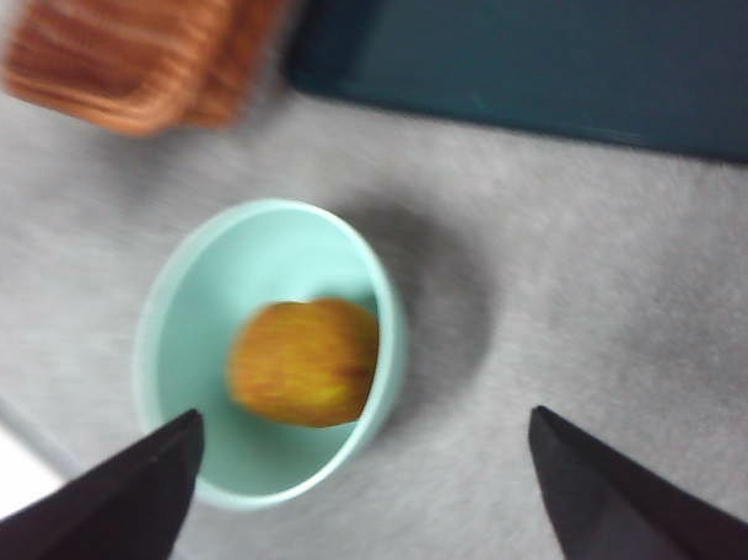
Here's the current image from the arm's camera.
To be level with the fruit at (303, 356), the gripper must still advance 3.7 inches.
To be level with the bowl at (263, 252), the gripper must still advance 5.5 inches.
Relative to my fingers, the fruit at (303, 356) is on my left.
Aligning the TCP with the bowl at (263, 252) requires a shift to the left.
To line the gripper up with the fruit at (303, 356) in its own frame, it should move 1.0 inches to the left and 1.3 inches down.
